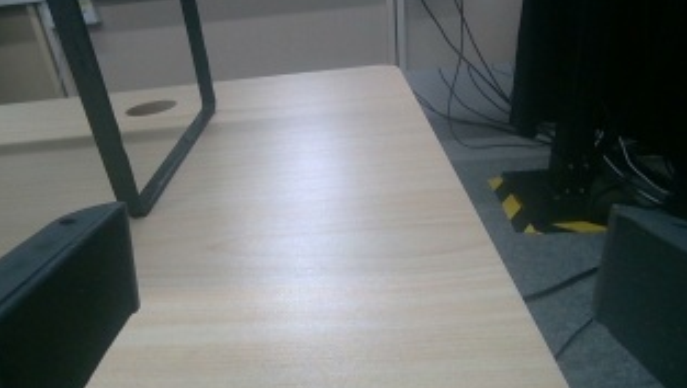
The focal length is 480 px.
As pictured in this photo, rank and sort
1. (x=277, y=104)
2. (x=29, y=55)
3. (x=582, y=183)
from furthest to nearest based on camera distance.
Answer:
(x=29, y=55), (x=582, y=183), (x=277, y=104)

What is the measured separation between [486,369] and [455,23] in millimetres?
1616

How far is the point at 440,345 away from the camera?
0.19 metres

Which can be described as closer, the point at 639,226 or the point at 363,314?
the point at 639,226

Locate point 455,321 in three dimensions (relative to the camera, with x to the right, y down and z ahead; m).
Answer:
(0.046, 0.052, 0.199)

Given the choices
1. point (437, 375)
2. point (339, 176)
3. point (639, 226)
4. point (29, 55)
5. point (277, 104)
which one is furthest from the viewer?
point (29, 55)

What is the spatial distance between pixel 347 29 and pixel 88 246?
166.0 centimetres

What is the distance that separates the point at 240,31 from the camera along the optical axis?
1625 mm

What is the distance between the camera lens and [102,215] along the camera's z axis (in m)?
0.08

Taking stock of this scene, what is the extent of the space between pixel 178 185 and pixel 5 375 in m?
0.29

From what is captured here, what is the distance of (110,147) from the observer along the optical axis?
0.28 metres

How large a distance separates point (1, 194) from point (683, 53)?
1.25 metres

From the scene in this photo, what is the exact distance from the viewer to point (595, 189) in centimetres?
121.3

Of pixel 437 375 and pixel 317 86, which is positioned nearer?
pixel 437 375

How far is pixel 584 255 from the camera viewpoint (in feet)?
3.64

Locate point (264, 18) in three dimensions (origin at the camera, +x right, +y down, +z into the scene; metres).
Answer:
(-0.271, -0.600, 1.607)

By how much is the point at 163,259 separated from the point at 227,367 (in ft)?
0.31

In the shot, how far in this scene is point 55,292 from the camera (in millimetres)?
69

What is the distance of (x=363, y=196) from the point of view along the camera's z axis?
0.30 metres

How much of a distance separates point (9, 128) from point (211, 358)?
19.18 inches

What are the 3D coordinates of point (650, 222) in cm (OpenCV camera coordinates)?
(5.1, 0.5, 8.2)

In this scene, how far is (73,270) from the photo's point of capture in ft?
0.24

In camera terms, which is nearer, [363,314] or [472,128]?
[363,314]
